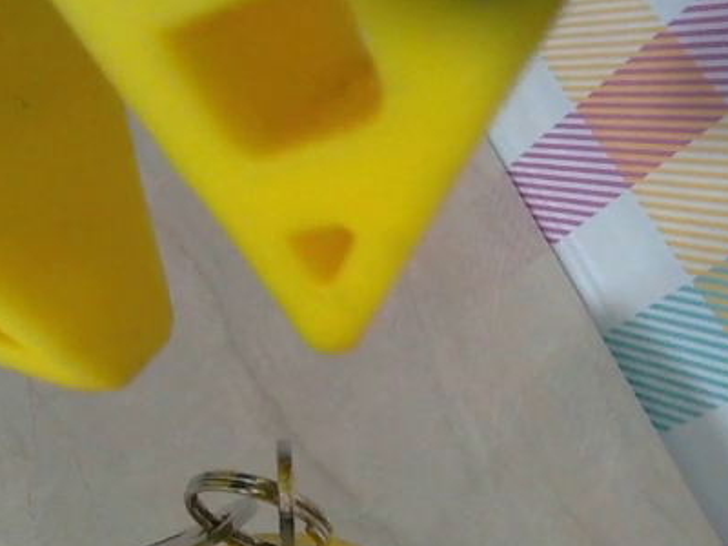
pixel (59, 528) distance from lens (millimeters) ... 253
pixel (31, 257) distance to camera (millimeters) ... 61
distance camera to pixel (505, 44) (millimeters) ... 36
